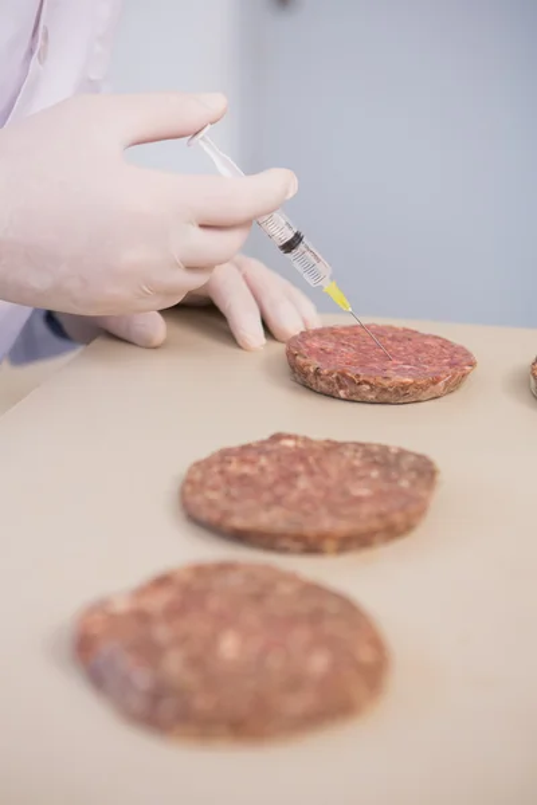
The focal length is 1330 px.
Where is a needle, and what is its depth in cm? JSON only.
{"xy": [371, 334], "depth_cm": 70.5}
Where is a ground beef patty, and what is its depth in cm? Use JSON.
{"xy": [232, 651], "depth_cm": 44.5}
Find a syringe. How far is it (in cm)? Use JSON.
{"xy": [285, 236], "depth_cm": 70.5}
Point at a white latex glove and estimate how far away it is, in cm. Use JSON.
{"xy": [227, 295], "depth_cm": 75.0}
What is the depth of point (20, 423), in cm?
61.2
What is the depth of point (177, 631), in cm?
45.1
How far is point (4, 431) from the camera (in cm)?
60.1
